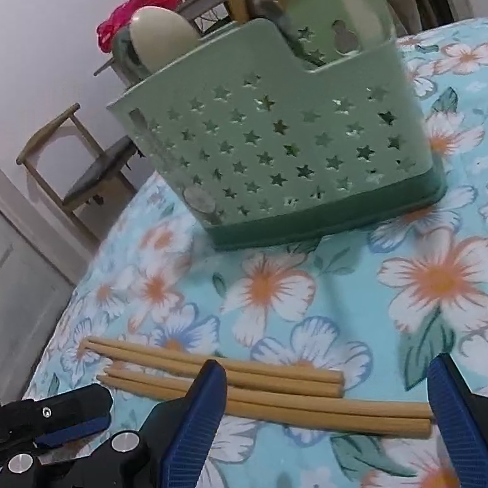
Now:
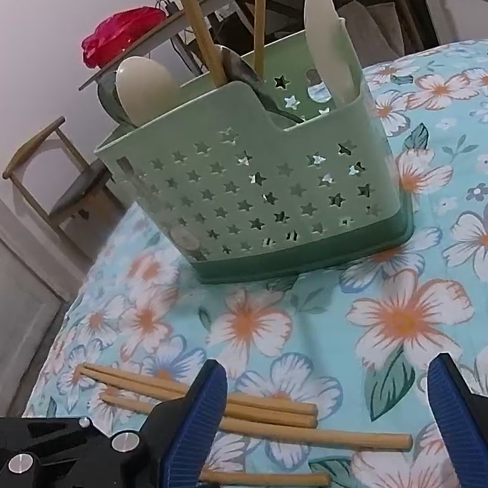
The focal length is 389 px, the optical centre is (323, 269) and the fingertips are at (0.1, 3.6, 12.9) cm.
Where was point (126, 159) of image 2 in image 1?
[139, 111]
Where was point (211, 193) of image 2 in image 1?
[229, 145]
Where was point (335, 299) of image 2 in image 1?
[363, 259]
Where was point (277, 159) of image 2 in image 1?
[302, 104]
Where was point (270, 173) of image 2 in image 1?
[294, 120]
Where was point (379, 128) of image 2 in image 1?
[408, 83]
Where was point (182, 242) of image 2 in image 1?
[197, 204]
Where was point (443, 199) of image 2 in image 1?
[477, 158]
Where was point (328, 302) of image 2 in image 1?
[355, 262]
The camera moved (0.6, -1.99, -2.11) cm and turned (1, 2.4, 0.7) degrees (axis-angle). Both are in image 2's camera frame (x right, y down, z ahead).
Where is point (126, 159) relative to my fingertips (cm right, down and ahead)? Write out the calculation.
Match in image 1: (139, 111)
Lens distortion: too large to triangulate
Depth by eye ≈ 22.0 cm
Right of the camera ≈ -12.7 cm
Down from the camera ≈ -7.1 cm
From the fingertips = (right, down, depth) - fingertips = (-12.7, -7.1, 22.0) - (0.1, 3.6, 12.9) = (-12.8, -10.7, 9.1) cm
Would the fingertips close on that exact spot? no
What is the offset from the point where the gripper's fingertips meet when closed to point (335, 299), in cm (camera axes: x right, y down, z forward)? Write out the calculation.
Match in image 1: (363, 259)
Lens distortion: small
Without the rotation = (363, 259) rotated by (-1, -2.4, -0.7) degrees = (347, 265)
Shift in y = 265 - 299 = -34 px
Pixels from centre = 265 - 269 = -4 px
Depth = (focal length * move down - pixels from centre * move ahead) / shift = (389 * (-1.99) - (-4) * (-2.11)) / (-34) = (-774.11 - 8.44) / (-34) = -782.55 / (-34) = 23.0 cm
Right of the camera = (x - centre x) * depth / focal length = (335 - 323) * 23.0 / 389 = 0.7 cm
Down from the camera = (y - centre y) * depth / focal length = (299 - 269) * 23.0 / 389 = 1.8 cm
From the fingertips = (right, down, depth) - fingertips = (0.7, 1.8, 23.0) - (0.1, 3.6, 12.9) = (0.6, -1.8, 10.1) cm
Would the fingertips close on that exact spot? no
